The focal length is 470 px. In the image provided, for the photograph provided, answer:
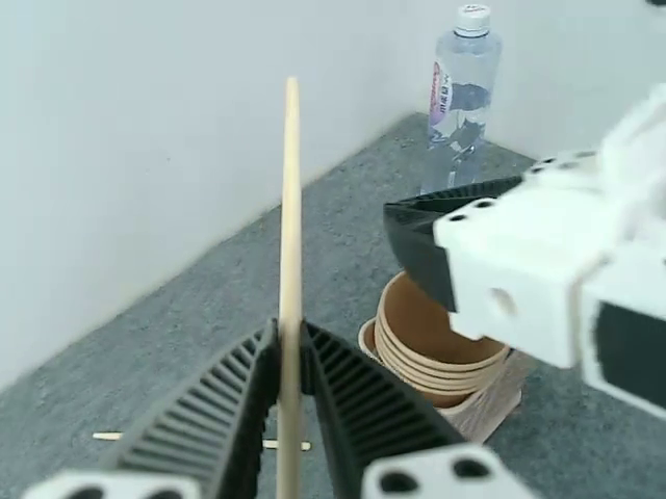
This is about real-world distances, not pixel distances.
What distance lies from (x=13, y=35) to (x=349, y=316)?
36.6cm

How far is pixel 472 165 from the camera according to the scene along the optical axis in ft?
1.840

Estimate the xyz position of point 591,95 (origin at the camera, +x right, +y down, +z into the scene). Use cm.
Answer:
(33.0, -19.8, 59.6)

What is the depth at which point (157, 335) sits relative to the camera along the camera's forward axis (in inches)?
17.94

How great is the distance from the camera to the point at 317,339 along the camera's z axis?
12.1 centimetres

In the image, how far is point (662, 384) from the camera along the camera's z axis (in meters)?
0.105

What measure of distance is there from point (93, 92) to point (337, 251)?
0.915ft

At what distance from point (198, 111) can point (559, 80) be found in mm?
462

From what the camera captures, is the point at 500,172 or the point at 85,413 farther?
the point at 500,172

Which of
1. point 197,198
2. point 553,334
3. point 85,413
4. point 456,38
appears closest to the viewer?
point 553,334

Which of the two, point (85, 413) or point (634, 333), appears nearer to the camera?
point (634, 333)

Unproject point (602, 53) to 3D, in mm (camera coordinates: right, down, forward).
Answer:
(324, -236, 562)

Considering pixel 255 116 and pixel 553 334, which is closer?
pixel 553 334

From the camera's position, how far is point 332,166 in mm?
656

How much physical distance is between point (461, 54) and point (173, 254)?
1.263 ft

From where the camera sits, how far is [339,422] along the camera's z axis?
0.298ft

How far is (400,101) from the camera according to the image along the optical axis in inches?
28.10

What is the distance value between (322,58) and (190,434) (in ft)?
1.844

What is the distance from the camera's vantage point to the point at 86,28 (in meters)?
0.401

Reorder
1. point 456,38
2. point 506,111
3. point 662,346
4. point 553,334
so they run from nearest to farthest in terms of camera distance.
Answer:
point 662,346 < point 553,334 < point 456,38 < point 506,111

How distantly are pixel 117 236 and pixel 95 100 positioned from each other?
0.473 feet

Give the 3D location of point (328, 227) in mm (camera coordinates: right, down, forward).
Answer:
(-3, -28, 536)

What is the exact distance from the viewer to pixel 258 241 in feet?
1.736
